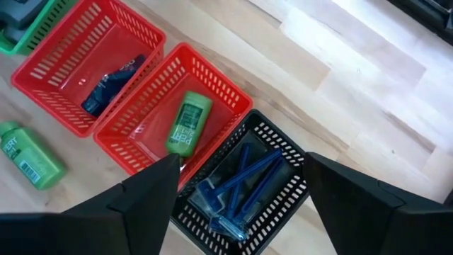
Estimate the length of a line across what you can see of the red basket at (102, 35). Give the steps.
True size ≈ 15.2 cm
Edge pixels: (46, 110), (136, 13)
Size in the image = √((136 − 46)² + (110 − 13)²) = 132 px
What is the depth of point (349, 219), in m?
0.07
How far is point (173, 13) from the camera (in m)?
0.33
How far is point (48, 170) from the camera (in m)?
0.28
